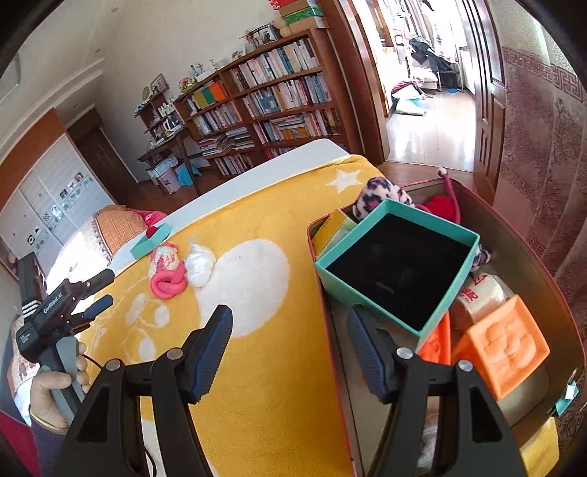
Is distance camera to point column 320, row 423 smaller than 8 cm? Answer yes or no.
no
Is distance camera to point column 379, row 120 smaller than 200 cm? Answer yes or no.
yes
Is distance camera to point column 371, row 374 smaller than 3.9 cm? Answer yes or no.
no
Is distance camera to point column 375, row 139 smaller than 300 cm? Answer yes or no.
yes
